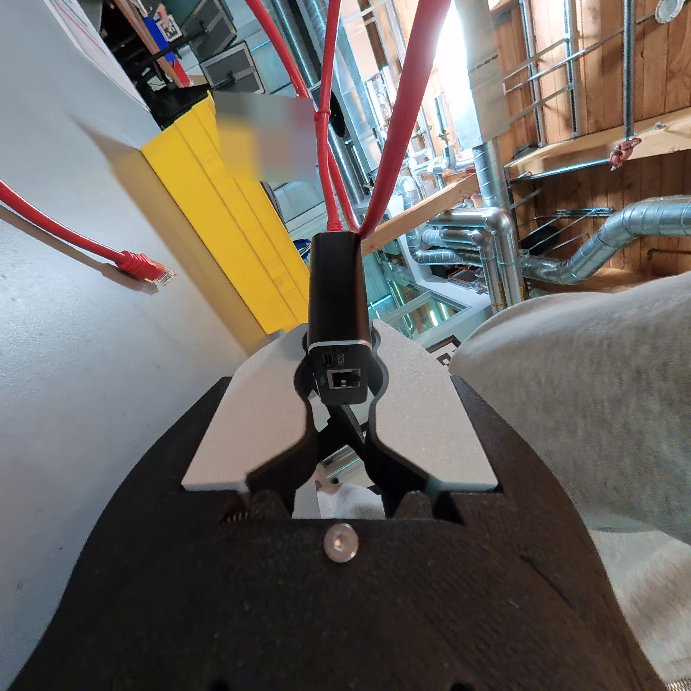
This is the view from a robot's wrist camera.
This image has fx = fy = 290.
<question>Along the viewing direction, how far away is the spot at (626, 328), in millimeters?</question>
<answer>approx. 155 mm</answer>
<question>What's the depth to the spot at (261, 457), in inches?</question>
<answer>approx. 2.7 in</answer>
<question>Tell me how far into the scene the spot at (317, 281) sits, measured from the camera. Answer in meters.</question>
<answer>approx. 0.108 m</answer>
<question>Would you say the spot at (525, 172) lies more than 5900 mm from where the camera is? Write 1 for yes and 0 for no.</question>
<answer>0</answer>
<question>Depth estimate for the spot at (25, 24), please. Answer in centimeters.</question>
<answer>approx. 22.7 cm</answer>
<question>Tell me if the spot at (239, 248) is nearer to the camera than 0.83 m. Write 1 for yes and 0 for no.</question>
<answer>1</answer>
